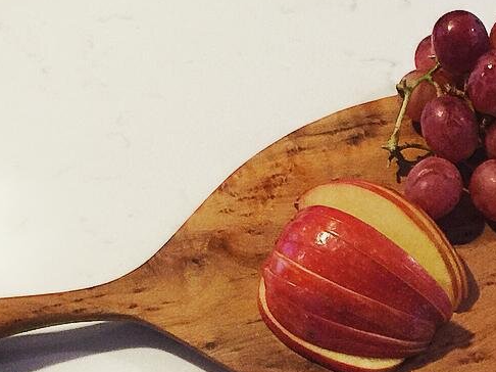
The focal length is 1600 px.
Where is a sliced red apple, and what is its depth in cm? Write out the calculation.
Pixel: (362, 262)
Opposite edges: (288, 224), (451, 310)
Size in pixels = sqrt((451 - 288)**2 + (310 - 224)**2) = 184 px
Real size ~ 6.4 cm
Distance from the camera = focal length * real size / size in pixels = 1600 * 6.4 / 184 = 55.7 cm
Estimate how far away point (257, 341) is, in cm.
57.2
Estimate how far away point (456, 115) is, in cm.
58.3
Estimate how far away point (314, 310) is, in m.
0.557
